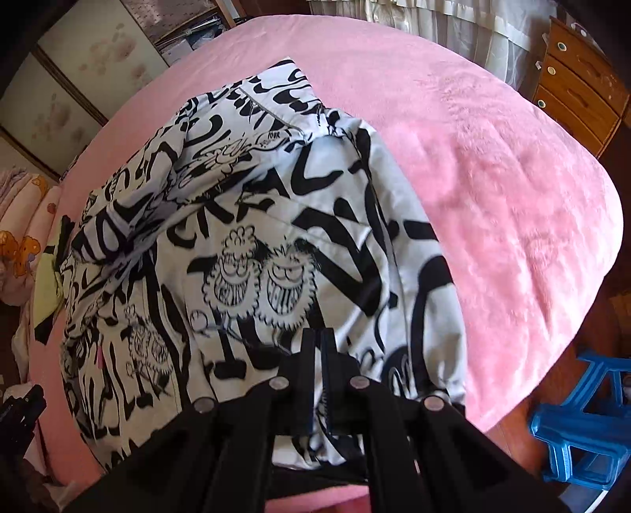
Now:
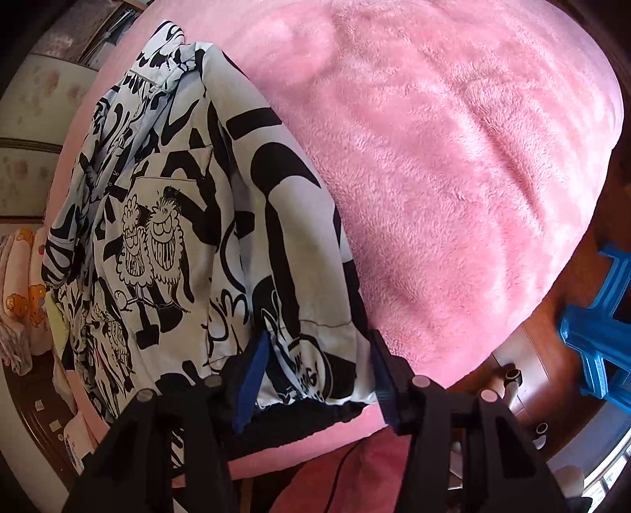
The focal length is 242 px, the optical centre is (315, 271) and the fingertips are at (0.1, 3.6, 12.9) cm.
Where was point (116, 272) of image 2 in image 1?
[201, 292]
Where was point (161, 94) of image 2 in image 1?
[300, 142]
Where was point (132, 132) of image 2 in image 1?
[251, 159]
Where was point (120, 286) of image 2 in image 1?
[203, 308]
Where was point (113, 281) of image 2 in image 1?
[194, 299]
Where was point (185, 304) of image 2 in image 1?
[296, 351]
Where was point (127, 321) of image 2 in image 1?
[201, 345]
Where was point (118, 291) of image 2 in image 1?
[199, 312]
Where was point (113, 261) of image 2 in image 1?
[200, 279]
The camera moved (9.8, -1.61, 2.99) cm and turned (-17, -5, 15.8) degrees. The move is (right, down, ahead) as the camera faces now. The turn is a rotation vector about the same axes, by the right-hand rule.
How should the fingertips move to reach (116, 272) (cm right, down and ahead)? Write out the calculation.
In image 1: (201, 292)
Lens distortion: too large to triangulate
Estimated depth ≈ 16.2 cm
Right of the camera ≈ -17.8 cm
Down from the camera ≈ 0.2 cm
From the fingertips = (right, down, depth) − fingertips = (-17.8, 0.2, 16.2) − (0.1, 3.6, 12.9) = (-17.9, -3.4, 3.3) cm
Between the fingers? no
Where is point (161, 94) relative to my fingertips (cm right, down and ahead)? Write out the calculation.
In image 1: (300, 142)
Lens distortion: too large to triangulate
Estimated depth ≈ 14.1 cm
Right of the camera ≈ -14.1 cm
Down from the camera ≈ -16.1 cm
From the fingertips = (right, down, depth) − fingertips = (-14.1, -16.1, 14.1) − (0.1, 3.6, 12.9) = (-14.2, -19.7, 1.2) cm
Between the fingers? no
